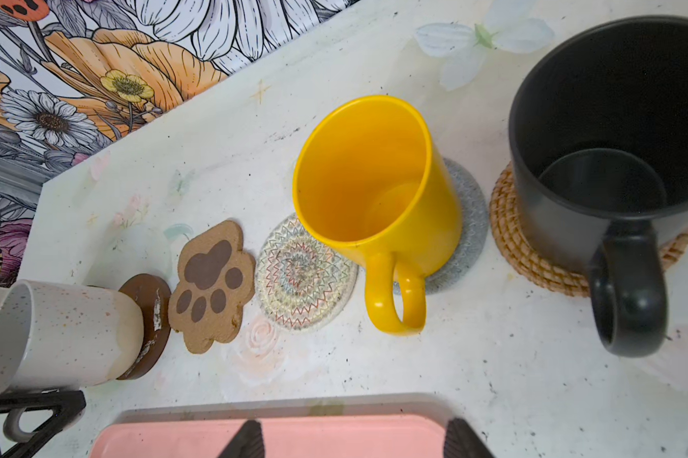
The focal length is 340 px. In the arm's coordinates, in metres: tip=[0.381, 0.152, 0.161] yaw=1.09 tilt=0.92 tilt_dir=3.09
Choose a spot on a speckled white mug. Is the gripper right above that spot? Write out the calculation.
Speckled white mug: at (58, 333)
Going straight down, the gripper lands at: (459, 400)
Error right in the image ≈ -0.304 m
Error up in the image ≈ 0.047 m
Image right, in the arm's axes = (cos(yaw), sin(yaw)) = (cos(1.09), sin(1.09)) = (0.462, 0.887)
Image up, in the arm's axes = (-sin(yaw), cos(yaw)) = (-0.887, 0.462)
Move = error right · image right + error up · image up = -0.304 · (0.462, 0.887) + 0.047 · (-0.887, 0.462) = (-0.182, -0.248) m
Goal = tip + move = (0.381, 0.152) + (-0.182, -0.248) = (0.199, -0.096) m
Length of the move = √((-0.182)² + (-0.248)²) = 0.308 m
Lined up (within 0.02 m)? 0.308 ≥ 0.02, so no
